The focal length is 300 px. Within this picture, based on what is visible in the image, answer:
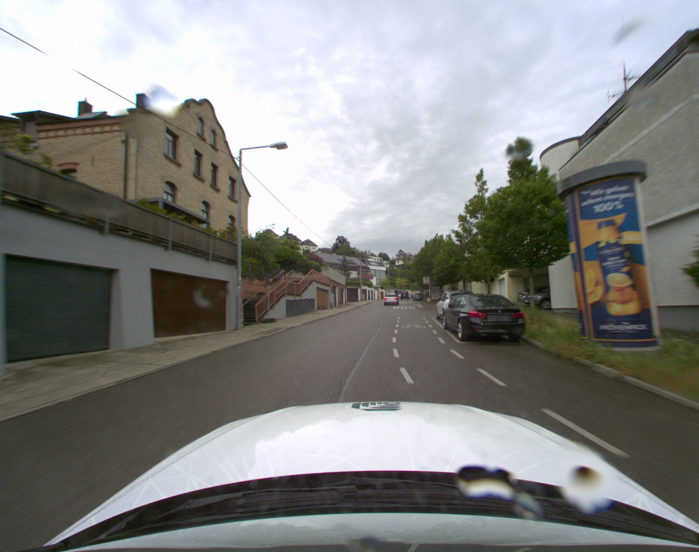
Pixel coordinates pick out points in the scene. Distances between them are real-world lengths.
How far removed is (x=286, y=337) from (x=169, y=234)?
530 cm

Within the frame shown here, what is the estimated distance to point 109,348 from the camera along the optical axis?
29.1 ft

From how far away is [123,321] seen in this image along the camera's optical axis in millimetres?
8979

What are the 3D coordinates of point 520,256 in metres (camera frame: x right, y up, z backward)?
(6.06, 0.70, -10.22)

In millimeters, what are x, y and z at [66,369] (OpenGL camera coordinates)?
(-5868, -1931, -6686)

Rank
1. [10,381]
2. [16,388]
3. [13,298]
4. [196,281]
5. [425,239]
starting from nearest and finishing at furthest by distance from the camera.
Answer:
[16,388], [10,381], [13,298], [196,281], [425,239]

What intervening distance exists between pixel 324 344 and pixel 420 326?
5452 mm

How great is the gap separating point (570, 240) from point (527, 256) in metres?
3.78

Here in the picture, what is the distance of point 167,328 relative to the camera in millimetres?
11053

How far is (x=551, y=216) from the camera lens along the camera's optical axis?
961cm

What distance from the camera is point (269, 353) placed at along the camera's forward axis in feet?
26.3

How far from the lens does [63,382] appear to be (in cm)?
586

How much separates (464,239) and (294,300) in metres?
12.3

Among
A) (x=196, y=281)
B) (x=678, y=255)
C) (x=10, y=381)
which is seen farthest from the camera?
(x=196, y=281)

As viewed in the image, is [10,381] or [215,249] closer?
[10,381]

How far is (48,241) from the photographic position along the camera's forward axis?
7.57m

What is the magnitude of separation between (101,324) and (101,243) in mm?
2193

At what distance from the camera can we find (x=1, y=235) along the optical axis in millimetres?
6760

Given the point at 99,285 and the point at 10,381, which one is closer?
the point at 10,381

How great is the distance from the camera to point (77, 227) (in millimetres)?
8225

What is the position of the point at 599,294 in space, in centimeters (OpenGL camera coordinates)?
(533, -39, -598)

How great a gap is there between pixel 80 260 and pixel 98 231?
996mm

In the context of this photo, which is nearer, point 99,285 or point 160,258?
point 99,285
